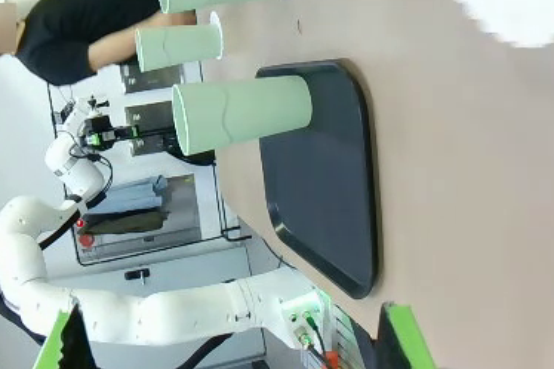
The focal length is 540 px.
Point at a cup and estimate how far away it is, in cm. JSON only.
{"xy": [217, 114], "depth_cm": 60.5}
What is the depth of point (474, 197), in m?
0.375
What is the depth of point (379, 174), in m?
0.514
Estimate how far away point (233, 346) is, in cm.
476.0
